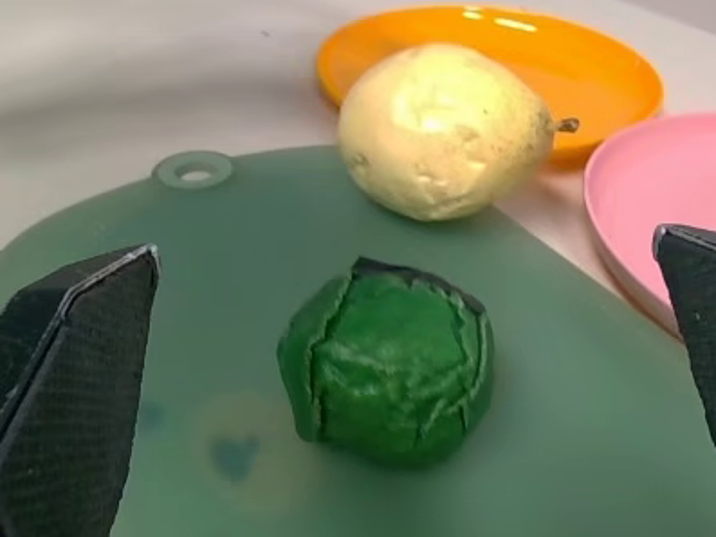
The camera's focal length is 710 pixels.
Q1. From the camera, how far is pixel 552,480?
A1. About 8.3 inches.

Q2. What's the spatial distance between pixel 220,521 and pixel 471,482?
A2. 2.8 inches or so.

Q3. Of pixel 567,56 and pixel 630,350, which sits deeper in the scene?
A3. Pixel 567,56 is more distant.

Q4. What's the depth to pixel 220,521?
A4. Maybe 7.7 inches.

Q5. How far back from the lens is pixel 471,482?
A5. I'd estimate 8.3 inches.

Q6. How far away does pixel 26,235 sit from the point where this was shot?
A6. 11.6 inches, roughly.

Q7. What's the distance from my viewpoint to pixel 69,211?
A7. The depth is 12.1 inches.

